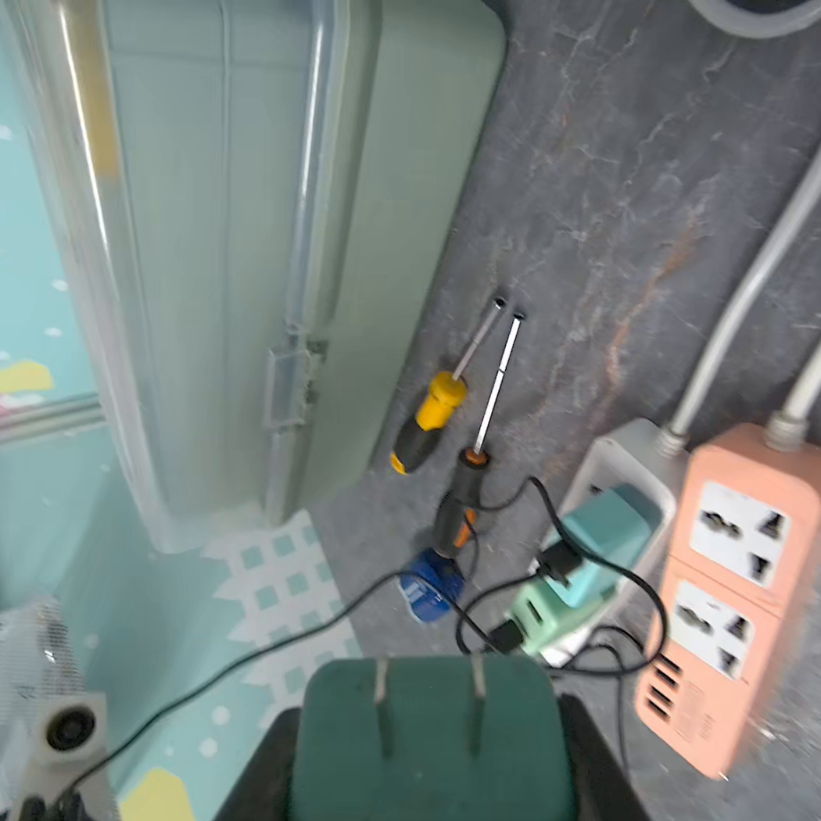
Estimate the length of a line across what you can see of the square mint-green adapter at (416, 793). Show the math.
True span ≈ 3.9 cm
Edge pixels: (290, 798), (572, 789)
Span in the image = √((572 - 290)² + (798 - 789)²) = 282 px
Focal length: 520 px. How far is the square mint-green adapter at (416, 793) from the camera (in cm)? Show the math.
Depth = focal length · true span / span in the image = 520 · 3.9 / 282 = 7.2 cm
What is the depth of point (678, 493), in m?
0.24
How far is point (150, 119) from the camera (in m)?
0.22
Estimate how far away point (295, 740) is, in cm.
8.2
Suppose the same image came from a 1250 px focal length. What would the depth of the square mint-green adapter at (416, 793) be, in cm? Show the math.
Depth = focal length · true span / span in the image = 1250 · 3.9 / 282 = 17.3 cm
